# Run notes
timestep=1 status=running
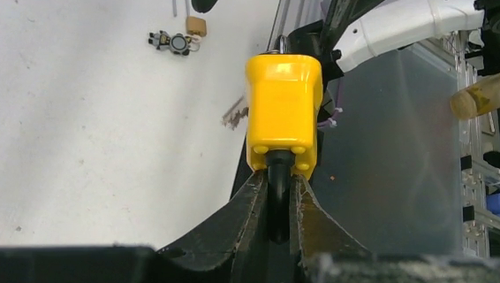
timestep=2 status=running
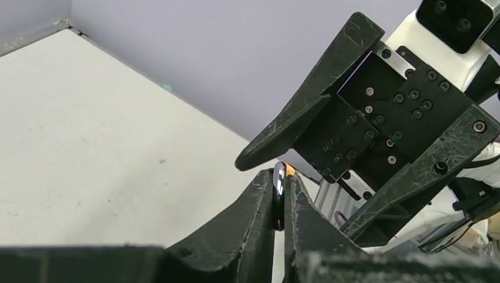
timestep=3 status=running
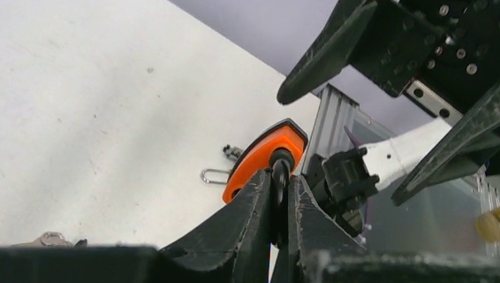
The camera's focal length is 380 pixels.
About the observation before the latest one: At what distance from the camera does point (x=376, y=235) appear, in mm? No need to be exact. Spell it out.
two hundred twelve millimetres
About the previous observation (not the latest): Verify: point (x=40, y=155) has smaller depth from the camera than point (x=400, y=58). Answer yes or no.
no
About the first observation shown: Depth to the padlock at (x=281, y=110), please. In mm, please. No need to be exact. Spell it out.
one hundred twenty-eight millimetres
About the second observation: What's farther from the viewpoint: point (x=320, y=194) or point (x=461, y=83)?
point (x=320, y=194)
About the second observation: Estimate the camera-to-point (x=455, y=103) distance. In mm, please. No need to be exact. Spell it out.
two hundred eleven millimetres
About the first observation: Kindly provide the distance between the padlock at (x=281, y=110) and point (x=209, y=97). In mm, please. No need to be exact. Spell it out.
four hundred sixty-nine millimetres
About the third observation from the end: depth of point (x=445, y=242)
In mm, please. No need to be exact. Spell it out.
seven hundred seventeen millimetres
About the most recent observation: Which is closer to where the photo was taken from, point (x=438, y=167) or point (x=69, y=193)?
point (x=438, y=167)
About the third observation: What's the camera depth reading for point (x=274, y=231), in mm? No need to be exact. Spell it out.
one hundred thirty-three millimetres
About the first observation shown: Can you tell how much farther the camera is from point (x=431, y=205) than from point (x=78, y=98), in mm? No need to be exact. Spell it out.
two hundred twenty-five millimetres
